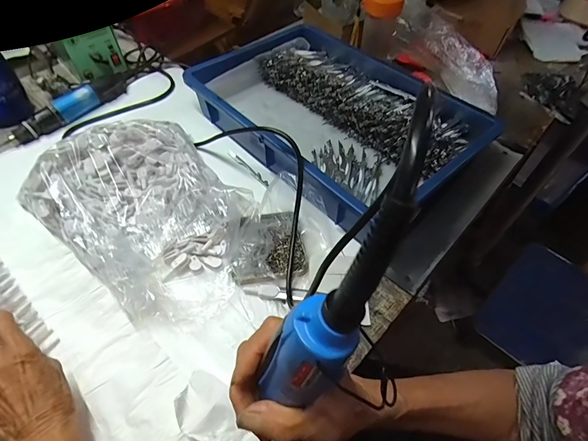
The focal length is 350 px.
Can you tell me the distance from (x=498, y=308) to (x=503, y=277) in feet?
0.320

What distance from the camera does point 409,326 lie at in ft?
3.606

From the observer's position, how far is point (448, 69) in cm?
65.8

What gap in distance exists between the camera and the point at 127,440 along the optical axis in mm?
327

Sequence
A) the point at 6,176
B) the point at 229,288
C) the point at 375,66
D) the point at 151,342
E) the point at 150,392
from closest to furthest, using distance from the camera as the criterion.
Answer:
the point at 150,392 < the point at 151,342 < the point at 229,288 < the point at 6,176 < the point at 375,66

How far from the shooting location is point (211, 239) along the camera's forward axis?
1.500 feet

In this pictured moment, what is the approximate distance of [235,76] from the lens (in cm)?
68.9

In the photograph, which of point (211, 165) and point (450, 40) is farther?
point (450, 40)

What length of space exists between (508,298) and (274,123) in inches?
35.63

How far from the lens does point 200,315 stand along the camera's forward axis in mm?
407

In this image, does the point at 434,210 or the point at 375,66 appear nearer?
the point at 434,210

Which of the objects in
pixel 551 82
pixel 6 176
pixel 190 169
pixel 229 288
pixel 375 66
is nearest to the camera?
pixel 229 288

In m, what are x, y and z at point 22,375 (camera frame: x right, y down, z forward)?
(-0.226, 0.129, 0.296)

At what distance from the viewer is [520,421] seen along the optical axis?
305 mm

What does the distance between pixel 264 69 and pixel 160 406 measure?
23.10 inches

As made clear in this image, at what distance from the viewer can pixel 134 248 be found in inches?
16.67

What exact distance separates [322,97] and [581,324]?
0.958 m

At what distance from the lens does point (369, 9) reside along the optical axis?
70.2cm

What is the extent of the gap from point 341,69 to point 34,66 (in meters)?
0.635

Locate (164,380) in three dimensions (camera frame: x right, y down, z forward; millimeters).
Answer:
(-132, 163, 361)

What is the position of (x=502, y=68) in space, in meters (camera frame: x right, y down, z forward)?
(0.463, -0.337, 0.787)

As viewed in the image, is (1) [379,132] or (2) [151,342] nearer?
(2) [151,342]

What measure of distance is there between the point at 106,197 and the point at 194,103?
0.275 metres
